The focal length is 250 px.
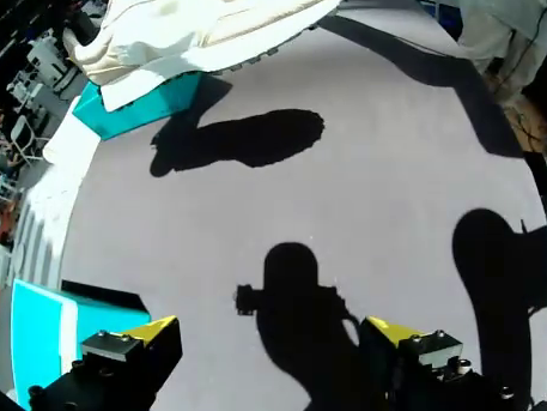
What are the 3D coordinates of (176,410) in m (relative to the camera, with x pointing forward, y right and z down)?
(0.260, -0.143, 0.296)

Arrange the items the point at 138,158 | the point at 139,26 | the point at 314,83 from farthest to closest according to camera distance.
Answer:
the point at 138,158, the point at 314,83, the point at 139,26

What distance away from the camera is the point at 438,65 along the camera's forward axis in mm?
389

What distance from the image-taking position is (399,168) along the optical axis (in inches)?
12.85

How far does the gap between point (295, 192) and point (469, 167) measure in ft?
0.905

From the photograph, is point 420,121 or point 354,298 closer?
point 354,298

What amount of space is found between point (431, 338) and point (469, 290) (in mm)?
256

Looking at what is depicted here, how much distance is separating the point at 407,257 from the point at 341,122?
0.229m

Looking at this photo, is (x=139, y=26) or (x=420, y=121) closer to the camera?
(x=139, y=26)

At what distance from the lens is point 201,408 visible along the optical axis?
0.257 m

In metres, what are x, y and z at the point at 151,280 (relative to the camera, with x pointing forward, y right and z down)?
(0.357, -0.195, 0.117)

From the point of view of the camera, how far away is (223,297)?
1.042 ft

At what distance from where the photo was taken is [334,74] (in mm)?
434

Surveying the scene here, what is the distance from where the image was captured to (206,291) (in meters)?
0.327

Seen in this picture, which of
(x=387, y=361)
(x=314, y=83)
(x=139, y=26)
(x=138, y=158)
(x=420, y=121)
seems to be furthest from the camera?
(x=138, y=158)

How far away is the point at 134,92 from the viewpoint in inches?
8.35

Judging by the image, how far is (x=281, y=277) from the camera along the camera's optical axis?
310 mm

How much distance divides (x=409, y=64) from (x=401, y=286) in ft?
1.419

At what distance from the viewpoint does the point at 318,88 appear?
0.428 metres

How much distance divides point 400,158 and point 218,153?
0.292m

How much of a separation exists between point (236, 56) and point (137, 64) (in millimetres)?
98

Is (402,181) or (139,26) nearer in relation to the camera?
(139,26)

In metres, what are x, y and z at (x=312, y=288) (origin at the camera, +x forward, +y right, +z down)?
(0.294, 0.048, 0.100)
